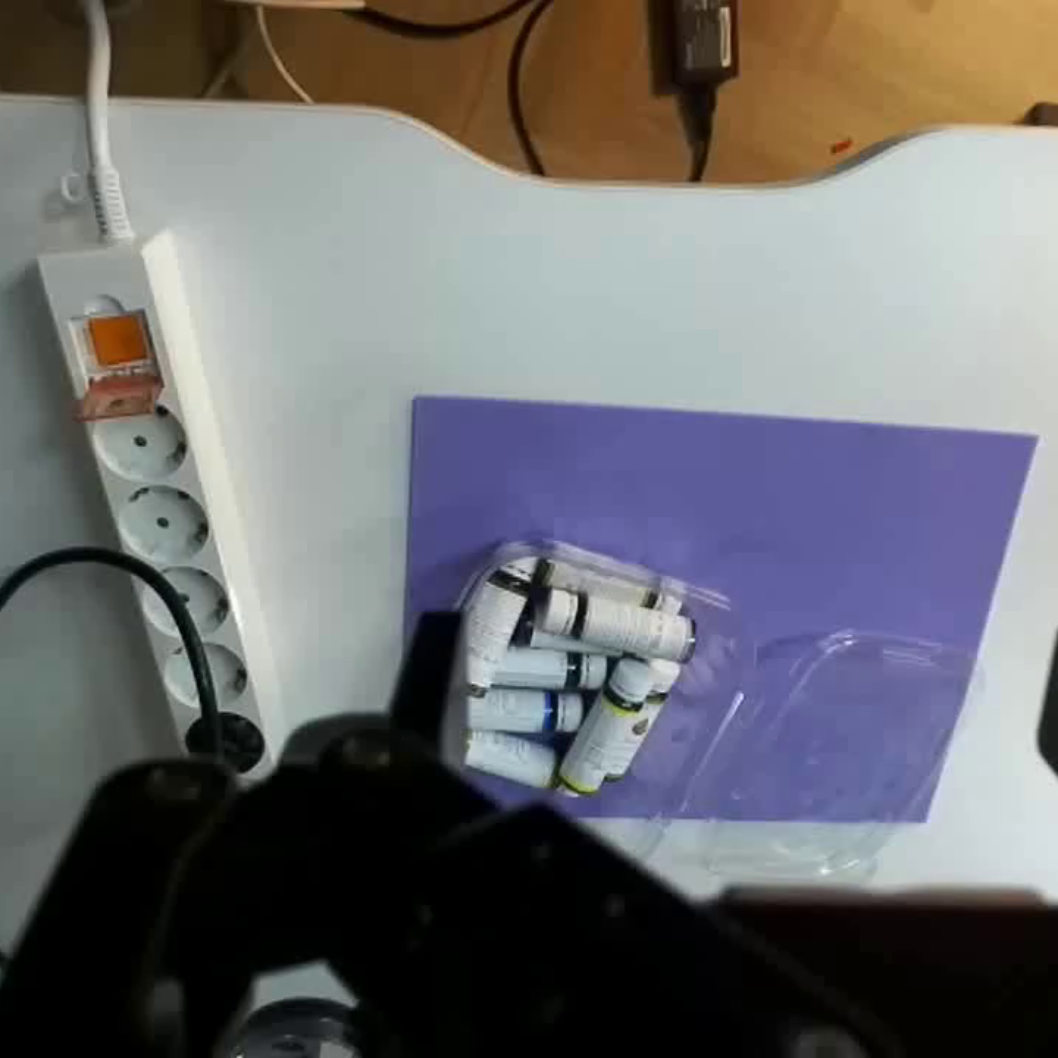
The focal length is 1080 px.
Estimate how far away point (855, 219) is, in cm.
50.7
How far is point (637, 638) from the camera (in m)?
0.545
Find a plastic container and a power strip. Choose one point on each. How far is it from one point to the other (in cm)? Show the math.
Plastic container: pixel (792, 751), depth ≈ 64.0 cm
Power strip: pixel (113, 284), depth ≈ 45.1 cm
Difference in the image plane ≈ 40.0 cm
Depth difference = 64.0 − 45.1 = 18.9 cm
Total distance = √(difference in the image plane² + depth difference²) = √(40.0² + 18.9²) = 44.2 cm
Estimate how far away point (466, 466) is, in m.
0.544
